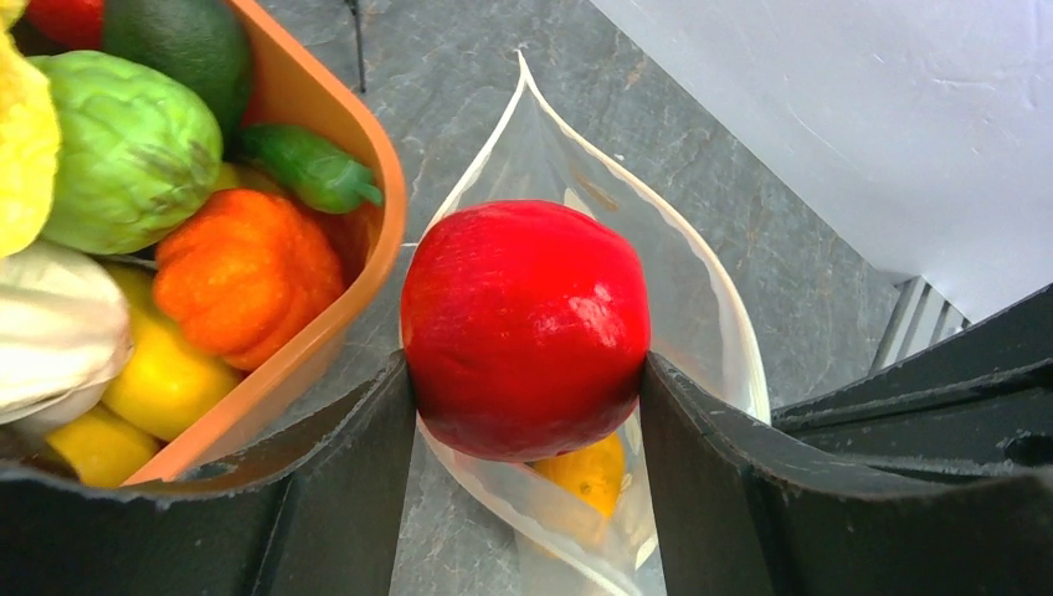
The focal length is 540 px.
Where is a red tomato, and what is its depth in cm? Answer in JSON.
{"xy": [524, 292], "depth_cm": 12.6}
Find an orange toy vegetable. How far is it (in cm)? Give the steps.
Location: (250, 278)
Edge pixels: (181, 329), (308, 216)
Size in pixels = √((308 − 181)² + (329 − 216)²) = 170 px
Real size ≈ 7.3 cm
Depth = focal length × real size / size in pixels = 540 × 7.3 / 170 = 23.2 cm
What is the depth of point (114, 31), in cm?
21.2
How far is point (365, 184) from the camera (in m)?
0.237
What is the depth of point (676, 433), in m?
0.108
